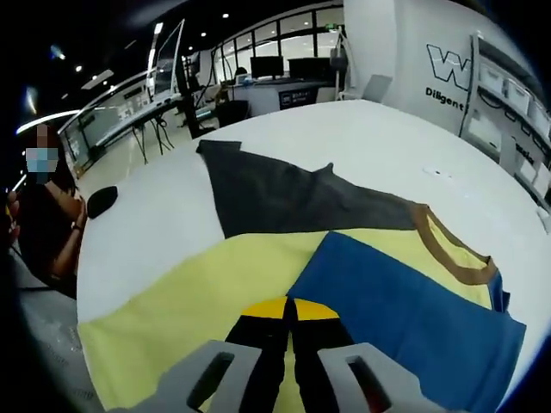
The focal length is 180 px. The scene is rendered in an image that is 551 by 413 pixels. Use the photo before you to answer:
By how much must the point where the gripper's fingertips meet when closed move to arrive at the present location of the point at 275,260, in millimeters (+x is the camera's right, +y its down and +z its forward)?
(-20, -19, 17)

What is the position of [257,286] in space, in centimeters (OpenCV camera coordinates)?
(-2.1, 5.4, 12.9)

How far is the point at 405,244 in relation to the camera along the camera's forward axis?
0.467ft

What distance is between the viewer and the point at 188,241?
168mm

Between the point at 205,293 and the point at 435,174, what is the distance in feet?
1.226

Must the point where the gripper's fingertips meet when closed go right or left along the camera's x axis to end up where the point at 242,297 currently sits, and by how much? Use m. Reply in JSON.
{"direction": "left", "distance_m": 0.043}

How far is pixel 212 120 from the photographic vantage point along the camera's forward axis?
10.414ft

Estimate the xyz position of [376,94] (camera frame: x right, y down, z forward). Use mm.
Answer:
(961, -1277, 1434)

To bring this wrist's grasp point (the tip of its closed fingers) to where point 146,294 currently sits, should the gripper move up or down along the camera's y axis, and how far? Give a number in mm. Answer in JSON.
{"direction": "down", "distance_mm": 20}

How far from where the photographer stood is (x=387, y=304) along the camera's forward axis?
0.107 m

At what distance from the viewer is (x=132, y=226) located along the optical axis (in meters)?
0.188

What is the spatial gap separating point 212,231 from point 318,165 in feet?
0.556

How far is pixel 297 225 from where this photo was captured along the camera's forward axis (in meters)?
0.168

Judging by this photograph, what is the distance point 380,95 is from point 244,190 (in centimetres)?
196.7

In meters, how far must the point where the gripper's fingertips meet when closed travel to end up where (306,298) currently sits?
0.010

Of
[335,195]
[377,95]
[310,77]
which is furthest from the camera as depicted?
[310,77]

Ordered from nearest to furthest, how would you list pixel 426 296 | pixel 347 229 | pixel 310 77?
pixel 426 296 < pixel 347 229 < pixel 310 77

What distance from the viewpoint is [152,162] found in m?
0.334

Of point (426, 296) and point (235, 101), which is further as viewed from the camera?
point (235, 101)

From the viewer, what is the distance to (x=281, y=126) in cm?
38.9

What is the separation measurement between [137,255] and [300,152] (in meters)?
0.277

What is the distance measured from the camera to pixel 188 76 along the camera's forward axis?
1.813 meters

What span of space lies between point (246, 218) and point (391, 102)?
2588 millimetres

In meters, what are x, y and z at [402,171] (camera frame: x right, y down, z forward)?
(0.185, -0.069, 0.241)

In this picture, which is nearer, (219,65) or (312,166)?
(312,166)

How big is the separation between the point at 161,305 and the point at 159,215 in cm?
12.8

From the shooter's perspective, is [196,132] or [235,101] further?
[235,101]
